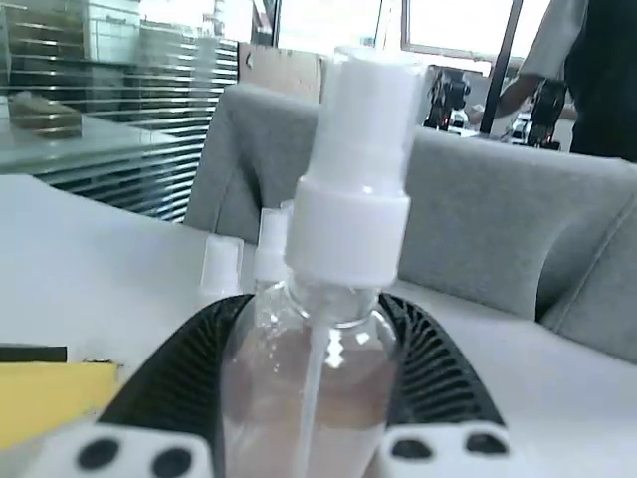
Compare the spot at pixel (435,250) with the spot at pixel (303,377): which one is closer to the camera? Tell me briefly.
The spot at pixel (303,377), by the look of it.

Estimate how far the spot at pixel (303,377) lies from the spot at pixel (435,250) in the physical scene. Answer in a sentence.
It's about 42 cm.

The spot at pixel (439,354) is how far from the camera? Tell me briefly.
10 cm from the camera.

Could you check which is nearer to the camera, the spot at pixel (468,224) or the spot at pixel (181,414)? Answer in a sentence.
The spot at pixel (181,414) is nearer the lens.

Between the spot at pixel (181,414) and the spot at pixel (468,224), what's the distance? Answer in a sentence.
They're about 44 cm apart.

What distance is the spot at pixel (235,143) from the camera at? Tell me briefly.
Close to 55 cm.

